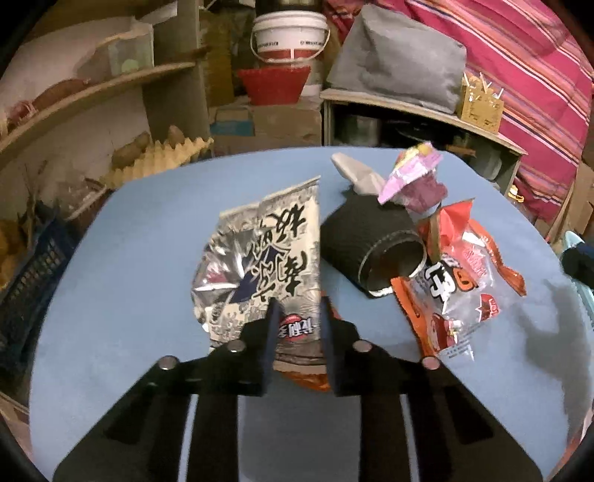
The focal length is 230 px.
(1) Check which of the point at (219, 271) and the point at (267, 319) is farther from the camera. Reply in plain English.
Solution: Comparing the point at (267, 319) and the point at (219, 271), the more distant object is the point at (219, 271).
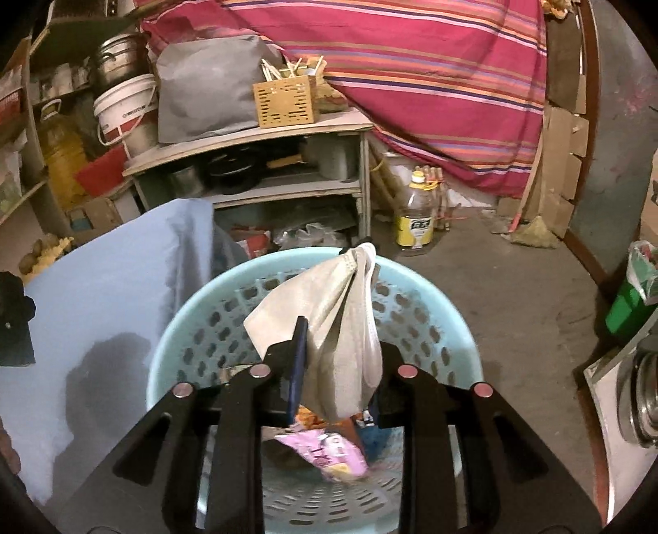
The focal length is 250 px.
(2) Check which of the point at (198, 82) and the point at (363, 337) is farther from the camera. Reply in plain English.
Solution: Comparing the point at (363, 337) and the point at (198, 82), the more distant object is the point at (198, 82).
